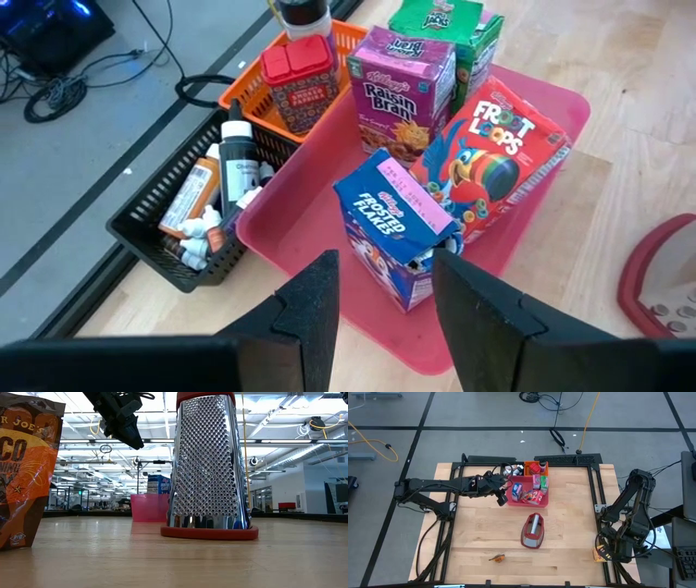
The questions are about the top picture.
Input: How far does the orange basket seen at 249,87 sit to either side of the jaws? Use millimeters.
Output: From here, 118 mm left.
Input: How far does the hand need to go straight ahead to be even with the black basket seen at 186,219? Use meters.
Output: The black basket seen at 186,219: 0.194 m.
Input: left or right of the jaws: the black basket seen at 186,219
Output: left
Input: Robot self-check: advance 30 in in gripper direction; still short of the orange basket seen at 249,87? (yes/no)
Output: no
